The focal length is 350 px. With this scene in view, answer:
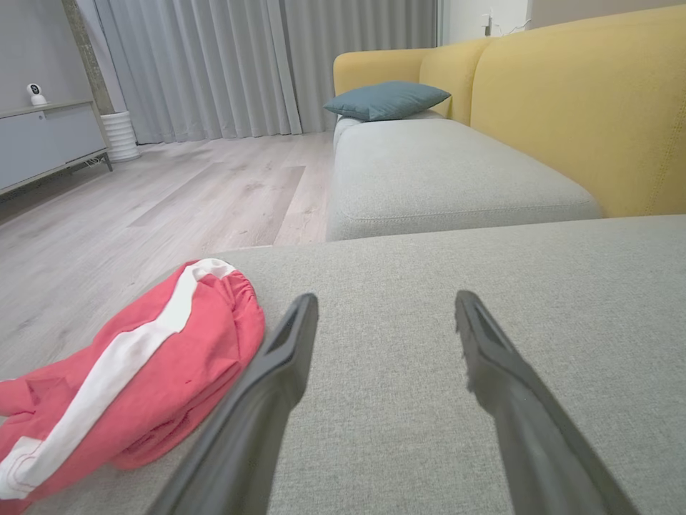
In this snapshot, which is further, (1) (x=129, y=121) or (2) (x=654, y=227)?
(1) (x=129, y=121)

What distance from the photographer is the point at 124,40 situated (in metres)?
3.355

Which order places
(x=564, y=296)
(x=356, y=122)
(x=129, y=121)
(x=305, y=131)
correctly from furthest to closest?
1. (x=305, y=131)
2. (x=129, y=121)
3. (x=356, y=122)
4. (x=564, y=296)

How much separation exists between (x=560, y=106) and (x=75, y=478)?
42.16 inches

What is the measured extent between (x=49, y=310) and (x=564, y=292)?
1386mm

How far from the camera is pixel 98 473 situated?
232 mm

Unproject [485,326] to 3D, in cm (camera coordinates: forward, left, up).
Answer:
(8.3, -3.6, -1.7)

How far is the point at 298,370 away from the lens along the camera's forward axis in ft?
0.266

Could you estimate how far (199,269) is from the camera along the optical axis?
0.350 meters

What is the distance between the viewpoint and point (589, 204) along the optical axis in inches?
25.92

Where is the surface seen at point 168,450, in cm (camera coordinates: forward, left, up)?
(23.5, 11.5, -12.8)

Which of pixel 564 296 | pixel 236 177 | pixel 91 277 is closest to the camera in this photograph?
pixel 564 296

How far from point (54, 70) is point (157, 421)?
3501 mm

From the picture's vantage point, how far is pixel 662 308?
0.897ft

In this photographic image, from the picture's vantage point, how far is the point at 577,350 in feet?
0.823

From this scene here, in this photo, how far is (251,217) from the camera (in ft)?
5.449

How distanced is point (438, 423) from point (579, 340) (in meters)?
0.141

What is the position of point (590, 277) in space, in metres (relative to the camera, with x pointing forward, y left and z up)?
(0.326, -0.252, -0.020)

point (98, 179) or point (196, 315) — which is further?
point (98, 179)

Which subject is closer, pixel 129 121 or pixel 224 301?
pixel 224 301

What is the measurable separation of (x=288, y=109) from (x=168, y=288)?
3.573 m

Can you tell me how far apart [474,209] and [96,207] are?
2078 mm

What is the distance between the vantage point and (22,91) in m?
2.459
